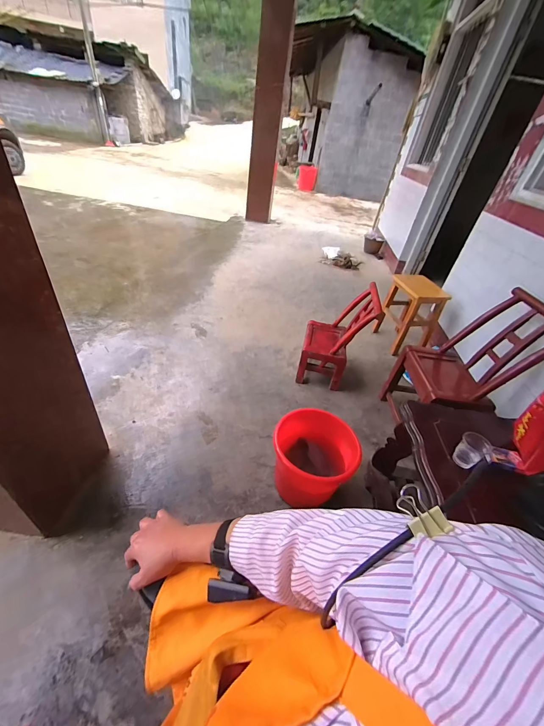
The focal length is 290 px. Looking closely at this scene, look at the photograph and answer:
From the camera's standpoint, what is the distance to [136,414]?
1.349 meters

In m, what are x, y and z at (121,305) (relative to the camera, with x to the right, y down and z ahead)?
(-1.146, -0.441, 2.222)

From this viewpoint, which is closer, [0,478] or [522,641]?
[522,641]

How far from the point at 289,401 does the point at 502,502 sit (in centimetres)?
98.5

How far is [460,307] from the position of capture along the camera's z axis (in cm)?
169.0

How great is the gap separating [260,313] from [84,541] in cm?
170.7

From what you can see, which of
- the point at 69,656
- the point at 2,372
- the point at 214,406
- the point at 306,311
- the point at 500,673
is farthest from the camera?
the point at 306,311

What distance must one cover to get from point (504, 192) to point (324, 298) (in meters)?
1.243

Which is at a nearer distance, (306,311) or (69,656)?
(69,656)

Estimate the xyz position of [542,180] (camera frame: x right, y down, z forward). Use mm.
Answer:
(1225, -829, 1320)

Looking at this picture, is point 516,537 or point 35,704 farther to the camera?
point 35,704

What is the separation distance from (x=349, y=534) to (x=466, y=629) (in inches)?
5.29

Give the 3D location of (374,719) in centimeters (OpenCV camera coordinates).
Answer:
(5.5, 19.2, 15.7)

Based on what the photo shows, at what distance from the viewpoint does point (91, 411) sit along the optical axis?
1014mm

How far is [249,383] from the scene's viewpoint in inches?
63.57

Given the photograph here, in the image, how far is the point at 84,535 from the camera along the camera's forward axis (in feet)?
3.132

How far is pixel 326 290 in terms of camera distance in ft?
8.200

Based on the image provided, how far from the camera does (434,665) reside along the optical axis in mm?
144

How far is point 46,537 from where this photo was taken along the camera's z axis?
928mm

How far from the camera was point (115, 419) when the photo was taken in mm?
1308

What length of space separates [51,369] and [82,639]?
0.729 meters

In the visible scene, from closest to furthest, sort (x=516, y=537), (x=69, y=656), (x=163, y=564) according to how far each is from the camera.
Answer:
(x=516, y=537) < (x=163, y=564) < (x=69, y=656)

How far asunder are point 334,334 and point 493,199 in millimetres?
1067
